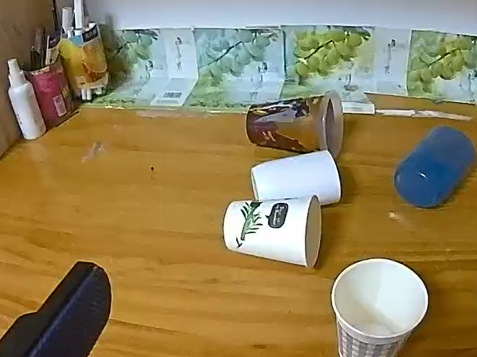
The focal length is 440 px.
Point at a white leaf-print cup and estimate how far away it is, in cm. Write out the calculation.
Location: (274, 230)
Edges: (272, 199), (272, 260)
Size in the image = 260 - 199 = 61 px
True size ~ 5.8 cm
Distance from the camera = focal length * true size / size in the image = 440 * 5.8 / 61 = 41.8 cm
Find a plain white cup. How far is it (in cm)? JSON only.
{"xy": [297, 178], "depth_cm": 46.5}
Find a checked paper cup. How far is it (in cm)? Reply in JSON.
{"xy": [378, 313], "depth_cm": 32.3}
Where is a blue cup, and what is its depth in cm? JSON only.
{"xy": [434, 167], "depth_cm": 47.0}
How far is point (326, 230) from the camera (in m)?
0.463
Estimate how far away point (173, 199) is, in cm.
50.8
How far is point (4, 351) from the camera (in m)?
0.068
